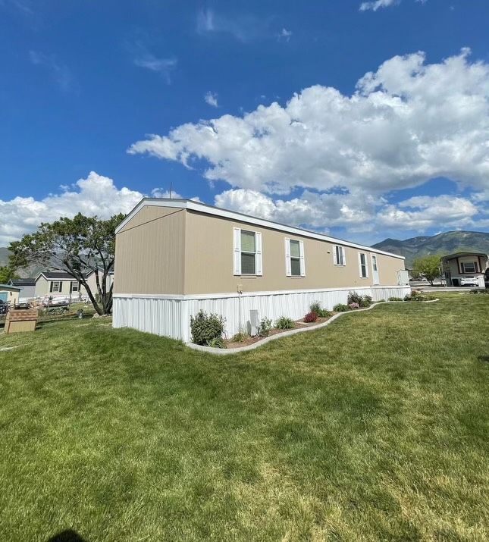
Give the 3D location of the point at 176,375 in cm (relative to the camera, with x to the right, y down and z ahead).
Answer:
(-127, 195, 522)

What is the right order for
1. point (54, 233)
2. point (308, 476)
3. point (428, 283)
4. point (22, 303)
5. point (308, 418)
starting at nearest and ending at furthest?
point (308, 476) → point (308, 418) → point (54, 233) → point (22, 303) → point (428, 283)

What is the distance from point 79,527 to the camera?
6.59ft

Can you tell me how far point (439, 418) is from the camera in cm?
348

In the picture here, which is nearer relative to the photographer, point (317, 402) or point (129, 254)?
point (317, 402)

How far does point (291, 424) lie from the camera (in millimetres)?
3553

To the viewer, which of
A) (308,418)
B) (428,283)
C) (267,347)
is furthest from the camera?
(428,283)

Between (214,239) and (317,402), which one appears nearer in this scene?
(317,402)

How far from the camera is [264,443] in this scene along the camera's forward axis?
3166 millimetres

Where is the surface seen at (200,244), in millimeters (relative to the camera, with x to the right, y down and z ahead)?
(-1246, -752, 7953)

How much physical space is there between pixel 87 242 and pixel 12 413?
1947 centimetres

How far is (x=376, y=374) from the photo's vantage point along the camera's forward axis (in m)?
5.02

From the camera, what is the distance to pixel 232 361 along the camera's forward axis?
20.2 feet

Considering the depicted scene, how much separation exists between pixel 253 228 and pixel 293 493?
8063mm

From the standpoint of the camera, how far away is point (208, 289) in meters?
7.99

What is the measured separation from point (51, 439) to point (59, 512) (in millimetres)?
1344

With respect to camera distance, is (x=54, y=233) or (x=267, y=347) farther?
(x=54, y=233)

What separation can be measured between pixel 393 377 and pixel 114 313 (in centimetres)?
993

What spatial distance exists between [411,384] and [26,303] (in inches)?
1571

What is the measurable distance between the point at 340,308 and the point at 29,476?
496 inches

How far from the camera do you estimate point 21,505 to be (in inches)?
87.7

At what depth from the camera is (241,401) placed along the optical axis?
429 cm

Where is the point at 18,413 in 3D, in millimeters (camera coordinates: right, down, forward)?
(-3157, 1992, 3922)
